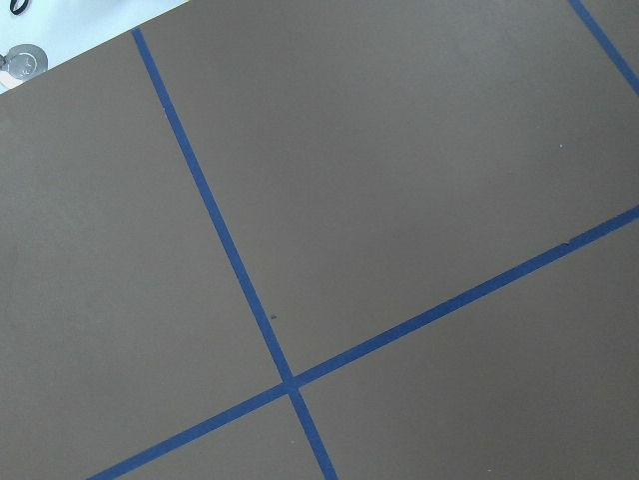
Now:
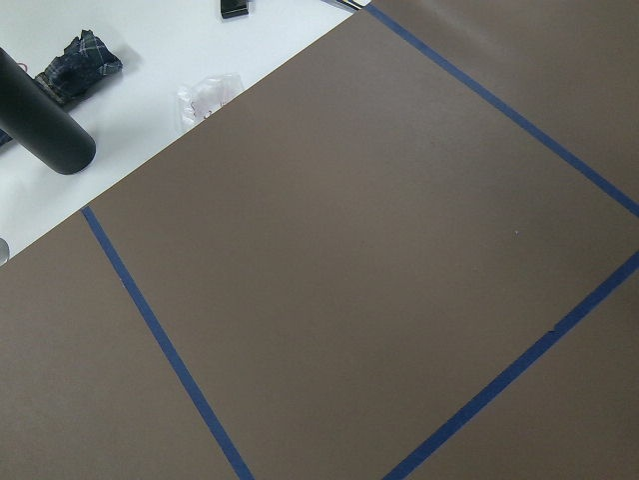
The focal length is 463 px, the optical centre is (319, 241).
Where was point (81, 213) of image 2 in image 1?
[131, 34]
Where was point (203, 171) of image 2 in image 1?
[261, 16]
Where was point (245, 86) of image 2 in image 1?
out of view
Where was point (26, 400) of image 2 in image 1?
[61, 203]
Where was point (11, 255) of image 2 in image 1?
[50, 66]
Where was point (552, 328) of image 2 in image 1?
[567, 241]
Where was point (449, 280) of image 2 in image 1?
[483, 177]
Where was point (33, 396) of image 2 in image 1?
[68, 201]
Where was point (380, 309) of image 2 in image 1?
[410, 190]
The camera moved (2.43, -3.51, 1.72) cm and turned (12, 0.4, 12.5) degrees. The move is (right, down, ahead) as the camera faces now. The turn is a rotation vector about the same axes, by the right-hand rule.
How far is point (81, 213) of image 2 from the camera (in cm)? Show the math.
Match in image 1: (131, 34)
Lens distortion: small
Without the rotation = (131, 34) rotated by (-12, -0.4, -12.5) degrees = (110, 183)
Disparity in y = 183 − 213 = -30 px
Pixels from centre = 183 − 241 = -58 px
Depth = (focal length × move down − pixels from centre × move ahead) / disparity = (463 × (-3.51) − (-58) × 1.72) / (-30) = (-1625.13 − (-99.76)) / (-30) = -1525.37 / (-30) = 50.8 cm
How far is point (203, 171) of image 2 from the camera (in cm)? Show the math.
Match in image 1: (261, 16)
Lens distortion: small
Without the rotation = (261, 16) rotated by (-12, -0.4, -12.5) degrees = (228, 142)
Disparity in y = 142 − 171 = -29 px
Pixels from centre = 142 − 241 = -99 px
Depth = (focal length × move down − pixels from centre × move ahead) / disparity = (463 × (-3.51) − (-99) × 1.72) / (-29) = (-1625.13 − (-170.28)) / (-29) = -1454.85 / (-29) = 50.2 cm
